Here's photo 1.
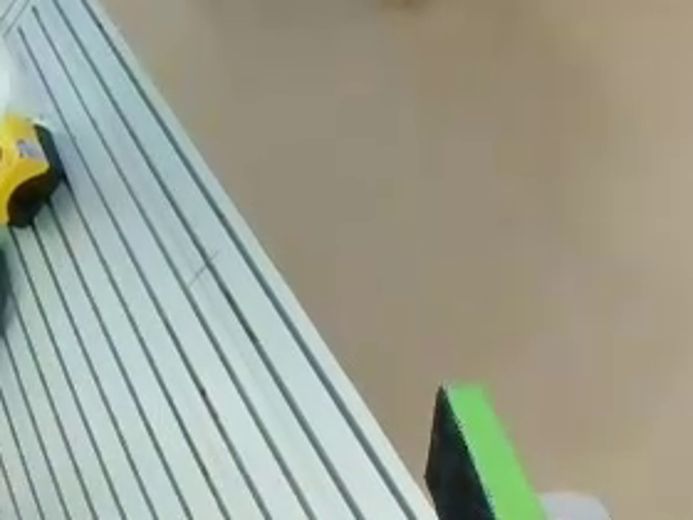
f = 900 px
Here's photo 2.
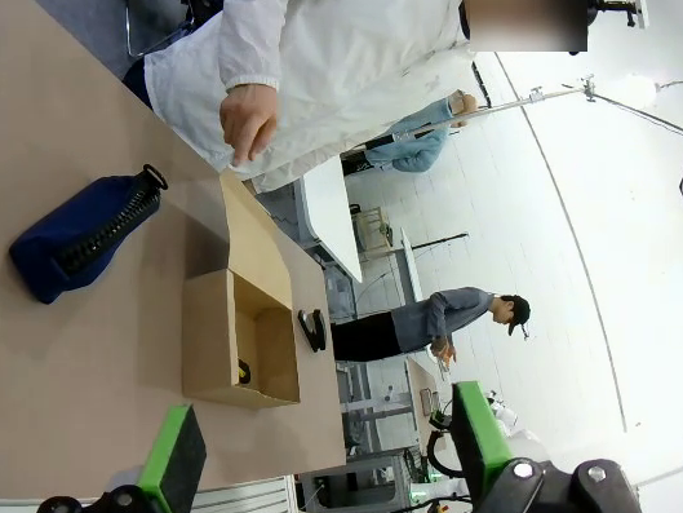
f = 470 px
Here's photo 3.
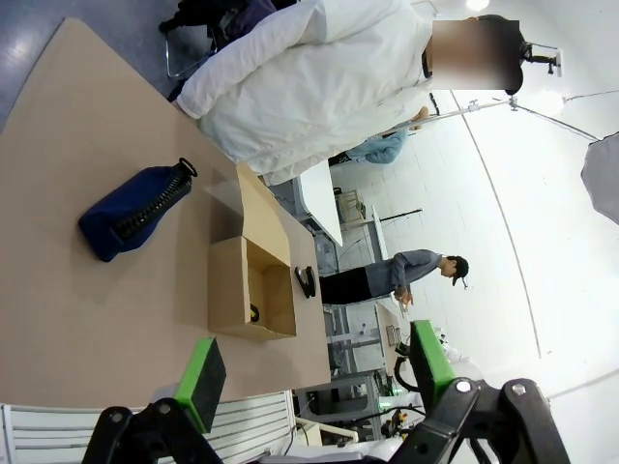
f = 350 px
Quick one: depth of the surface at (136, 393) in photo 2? Approx. 53.7 cm.
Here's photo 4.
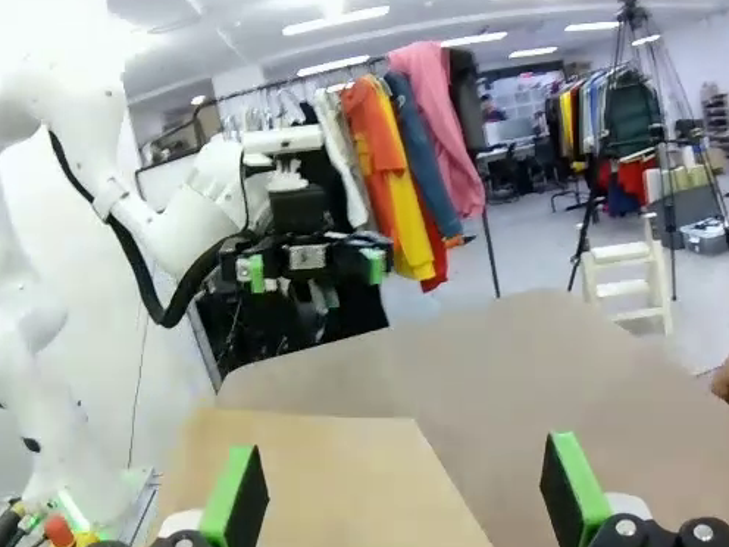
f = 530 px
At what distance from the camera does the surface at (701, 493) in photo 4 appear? Approx. 34.1 cm.
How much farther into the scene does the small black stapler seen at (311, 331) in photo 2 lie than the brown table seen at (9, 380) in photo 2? Approx. 81.5 cm.
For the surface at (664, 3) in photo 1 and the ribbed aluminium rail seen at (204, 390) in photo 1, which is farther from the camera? The ribbed aluminium rail seen at (204, 390) in photo 1.
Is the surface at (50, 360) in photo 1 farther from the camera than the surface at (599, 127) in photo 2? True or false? False.
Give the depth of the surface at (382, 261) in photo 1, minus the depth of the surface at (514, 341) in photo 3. -315.5 cm.
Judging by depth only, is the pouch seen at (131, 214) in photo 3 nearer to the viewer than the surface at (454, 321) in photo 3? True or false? True.
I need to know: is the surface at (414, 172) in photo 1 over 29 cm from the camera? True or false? True.
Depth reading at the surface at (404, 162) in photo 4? Approx. 176.9 cm.
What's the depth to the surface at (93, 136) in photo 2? Approx. 56.3 cm.
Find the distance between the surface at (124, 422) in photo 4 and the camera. Approx. 169.0 cm.
